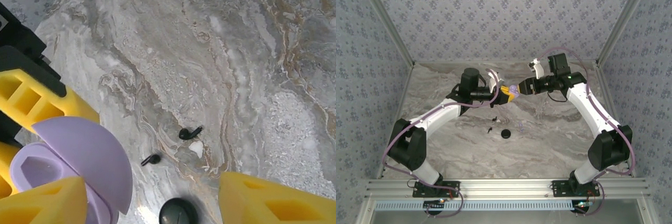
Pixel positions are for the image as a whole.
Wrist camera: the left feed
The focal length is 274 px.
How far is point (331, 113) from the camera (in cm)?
28.3
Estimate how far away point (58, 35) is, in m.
0.617
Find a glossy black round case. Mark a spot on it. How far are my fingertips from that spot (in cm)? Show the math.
Where the fingertips would meet: at (152, 186), depth ~ 9.4 cm
Glossy black round case: at (177, 220), depth ~ 31.5 cm
Forward = object depth - fingertip depth = 31.5 - 9.4 = 22.1 cm
Right of the fingertips ~ 3.2 cm
Down from the fingertips ~ 12.4 cm
Straight-line distance = sqrt(forward**2 + right**2 + down**2) = sqrt(22.1**2 + 3.2**2 + 12.4**2) = 25.5 cm
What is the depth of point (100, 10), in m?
0.561
